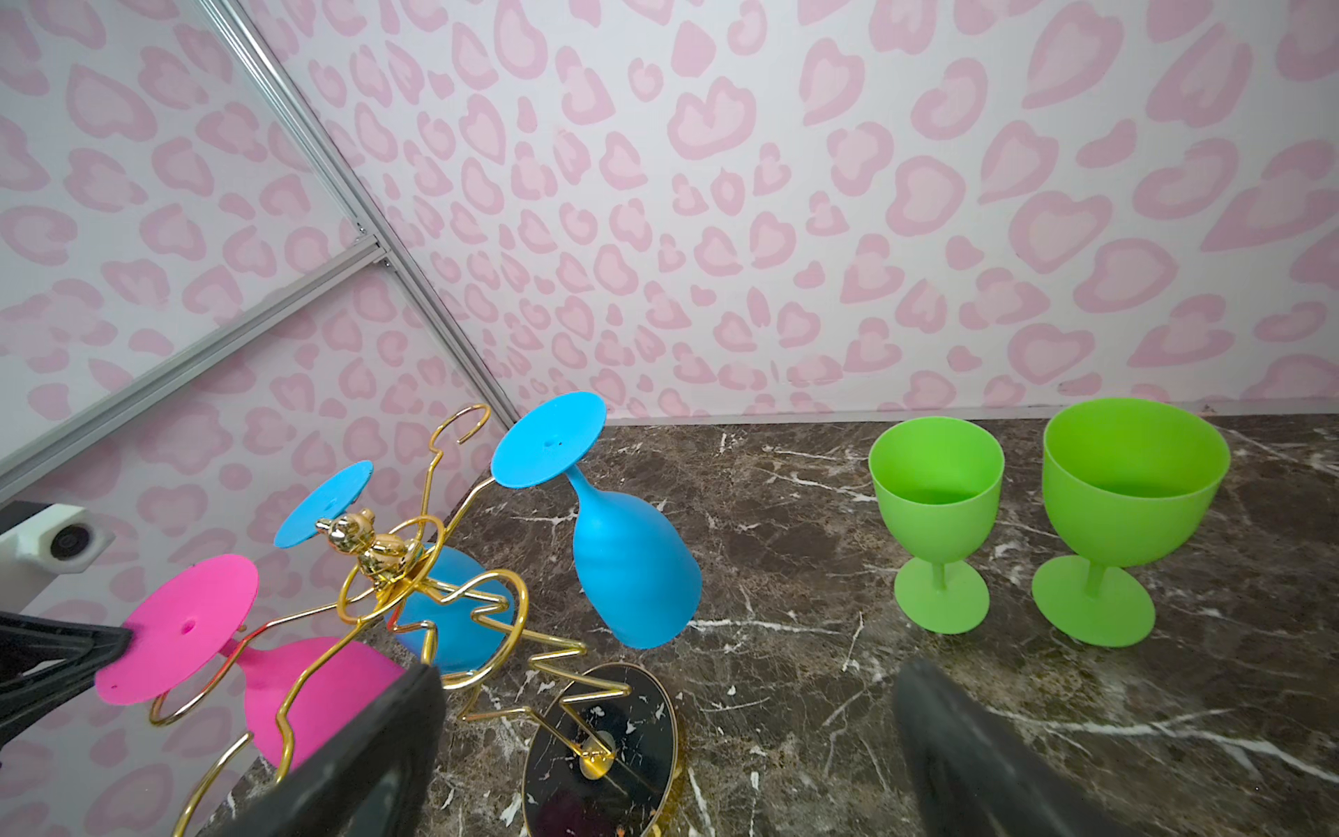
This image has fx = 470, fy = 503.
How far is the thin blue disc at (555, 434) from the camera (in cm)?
26.5
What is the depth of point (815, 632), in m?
0.446
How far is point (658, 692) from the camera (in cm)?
44.4
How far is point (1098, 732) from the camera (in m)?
0.324
